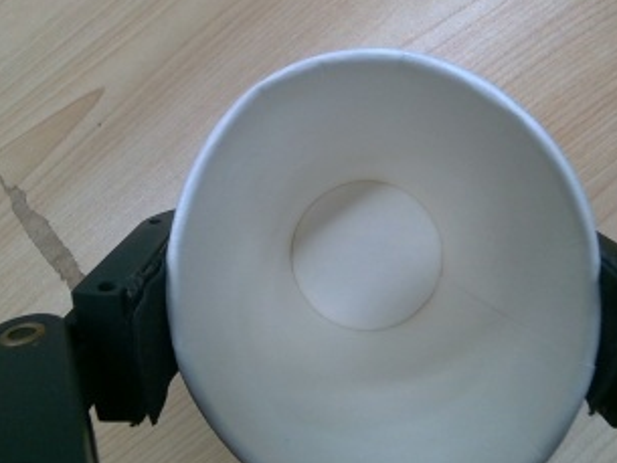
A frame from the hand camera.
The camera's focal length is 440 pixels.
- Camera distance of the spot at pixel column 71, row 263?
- approx. 17 cm
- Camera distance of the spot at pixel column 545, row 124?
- approx. 16 cm
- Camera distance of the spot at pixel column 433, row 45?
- approx. 17 cm
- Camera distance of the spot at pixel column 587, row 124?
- approx. 16 cm
